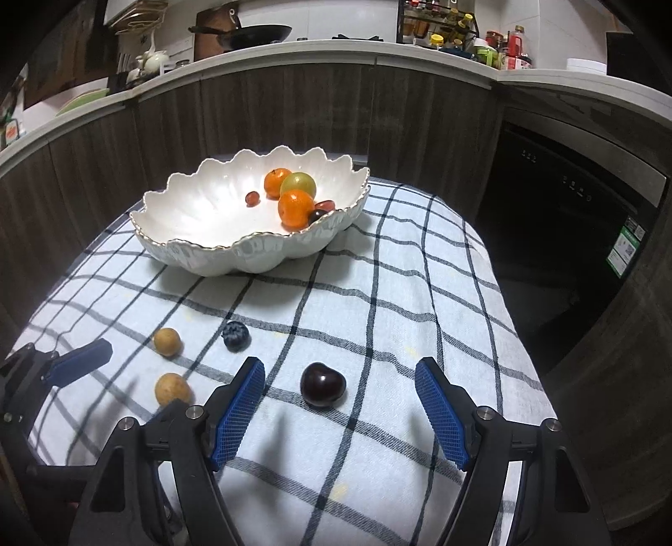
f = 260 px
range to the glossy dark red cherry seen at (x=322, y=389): 14.2 centimeters.
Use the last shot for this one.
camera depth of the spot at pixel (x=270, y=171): 37.0 centimeters.
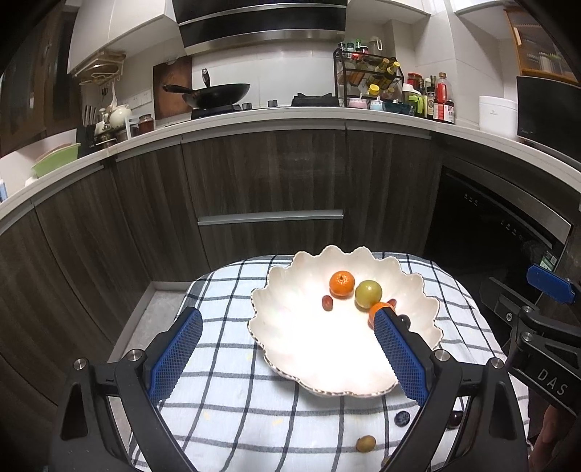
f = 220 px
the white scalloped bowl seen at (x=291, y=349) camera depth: 30.3 centimeters.
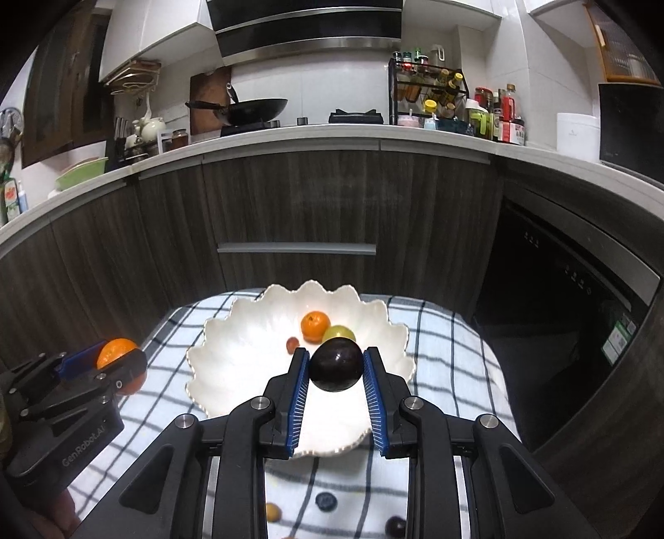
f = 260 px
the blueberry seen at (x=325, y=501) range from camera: 18.4 centimeters.
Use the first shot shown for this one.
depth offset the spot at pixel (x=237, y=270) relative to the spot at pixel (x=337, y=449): 8.3 centimeters.
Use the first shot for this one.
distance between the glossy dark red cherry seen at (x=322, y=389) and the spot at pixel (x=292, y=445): 4.0 centimeters.
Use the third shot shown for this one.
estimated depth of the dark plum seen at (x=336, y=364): 11.3 centimeters.
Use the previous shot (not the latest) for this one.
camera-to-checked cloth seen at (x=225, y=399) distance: 24.1 centimeters.
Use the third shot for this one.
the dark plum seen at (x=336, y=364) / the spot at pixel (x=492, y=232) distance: 82.5 centimeters.
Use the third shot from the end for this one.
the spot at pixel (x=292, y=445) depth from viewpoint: 13.2 centimeters.
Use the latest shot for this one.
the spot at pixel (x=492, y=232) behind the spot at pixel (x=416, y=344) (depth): 33.8 centimeters.
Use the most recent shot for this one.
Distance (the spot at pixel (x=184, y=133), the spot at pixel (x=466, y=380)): 161.6 centimeters.
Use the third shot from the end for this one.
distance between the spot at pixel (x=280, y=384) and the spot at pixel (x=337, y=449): 5.8 centimeters.
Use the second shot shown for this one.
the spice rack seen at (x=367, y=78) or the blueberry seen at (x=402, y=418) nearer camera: The blueberry.
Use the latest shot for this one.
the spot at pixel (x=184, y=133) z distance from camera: 105.8 centimeters.
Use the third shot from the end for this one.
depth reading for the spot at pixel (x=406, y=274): 24.6 centimeters.
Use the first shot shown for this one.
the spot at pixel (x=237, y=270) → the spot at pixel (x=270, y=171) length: 23.2 centimeters.
